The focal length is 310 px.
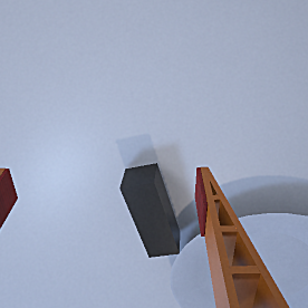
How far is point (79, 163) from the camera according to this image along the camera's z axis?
10.70 inches

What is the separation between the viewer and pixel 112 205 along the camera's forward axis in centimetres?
29.6

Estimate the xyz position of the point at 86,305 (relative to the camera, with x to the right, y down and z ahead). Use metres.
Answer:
(-0.081, 0.180, 0.388)

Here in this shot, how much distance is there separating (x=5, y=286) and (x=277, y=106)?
36.2cm

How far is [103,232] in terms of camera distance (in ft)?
1.039

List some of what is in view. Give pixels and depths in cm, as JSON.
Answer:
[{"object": "block", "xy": [151, 210], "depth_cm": 25.8}, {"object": "plate", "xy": [296, 262], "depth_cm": 30.9}]

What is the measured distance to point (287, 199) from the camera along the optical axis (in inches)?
10.71

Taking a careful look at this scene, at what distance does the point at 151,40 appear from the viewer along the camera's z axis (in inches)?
8.18

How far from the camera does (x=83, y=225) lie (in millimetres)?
314

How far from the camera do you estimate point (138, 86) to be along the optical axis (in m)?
0.227

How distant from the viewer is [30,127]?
0.256 meters

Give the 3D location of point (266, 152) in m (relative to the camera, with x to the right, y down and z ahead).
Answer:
(0.091, -0.002, 0.248)
